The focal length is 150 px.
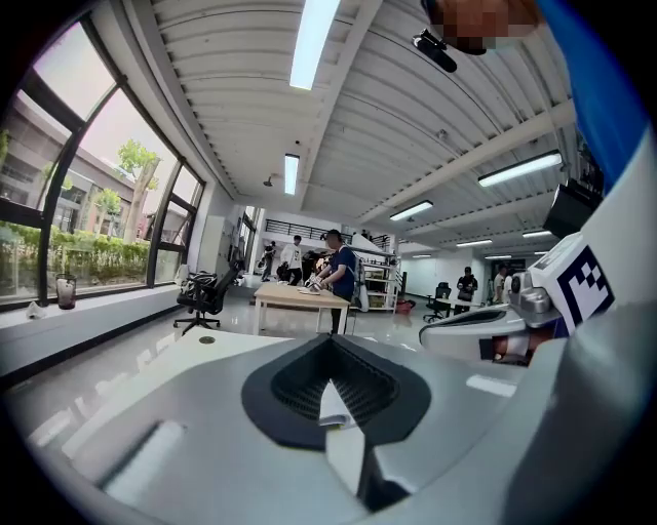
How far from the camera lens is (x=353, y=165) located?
7.601 ft

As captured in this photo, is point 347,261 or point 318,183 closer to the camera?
point 347,261

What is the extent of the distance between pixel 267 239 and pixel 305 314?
3102mm

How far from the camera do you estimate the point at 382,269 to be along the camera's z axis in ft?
14.825

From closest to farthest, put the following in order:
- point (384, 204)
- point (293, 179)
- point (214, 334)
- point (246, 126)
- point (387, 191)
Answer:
point (214, 334), point (246, 126), point (293, 179), point (387, 191), point (384, 204)

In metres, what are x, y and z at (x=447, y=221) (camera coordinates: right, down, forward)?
(3.296, -1.009, 3.499)

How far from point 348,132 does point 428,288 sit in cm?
520.4

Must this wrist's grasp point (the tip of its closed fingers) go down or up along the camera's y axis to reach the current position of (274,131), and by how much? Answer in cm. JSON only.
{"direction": "up", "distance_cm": 180.9}

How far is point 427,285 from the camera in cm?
475.8

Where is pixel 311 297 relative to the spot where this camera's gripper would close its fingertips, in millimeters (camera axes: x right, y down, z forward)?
(-155, 363, 1512)

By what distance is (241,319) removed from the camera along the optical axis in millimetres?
2414

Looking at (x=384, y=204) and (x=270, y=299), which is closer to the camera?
(x=270, y=299)

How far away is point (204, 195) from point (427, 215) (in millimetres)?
5280

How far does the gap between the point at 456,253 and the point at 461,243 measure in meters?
0.481

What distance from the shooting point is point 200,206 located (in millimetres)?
2543

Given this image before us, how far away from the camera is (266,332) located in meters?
2.123

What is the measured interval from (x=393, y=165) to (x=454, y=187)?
1.283m

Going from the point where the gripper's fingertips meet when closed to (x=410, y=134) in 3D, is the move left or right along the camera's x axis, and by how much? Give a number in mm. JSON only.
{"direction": "right", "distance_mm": 1041}

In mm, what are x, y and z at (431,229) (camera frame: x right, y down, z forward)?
(3114, -881, 3972)

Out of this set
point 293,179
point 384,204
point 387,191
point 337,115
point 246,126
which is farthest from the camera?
point 384,204

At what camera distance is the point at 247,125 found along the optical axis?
156.9 cm

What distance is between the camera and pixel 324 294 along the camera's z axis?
1.910 metres

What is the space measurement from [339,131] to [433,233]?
14.023ft

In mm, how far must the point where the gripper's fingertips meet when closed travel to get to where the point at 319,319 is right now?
2497

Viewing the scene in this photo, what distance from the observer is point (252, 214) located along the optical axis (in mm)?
5084

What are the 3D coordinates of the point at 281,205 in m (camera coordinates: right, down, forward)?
(-1.220, -1.507, 4.128)

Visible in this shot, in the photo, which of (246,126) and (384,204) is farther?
(384,204)
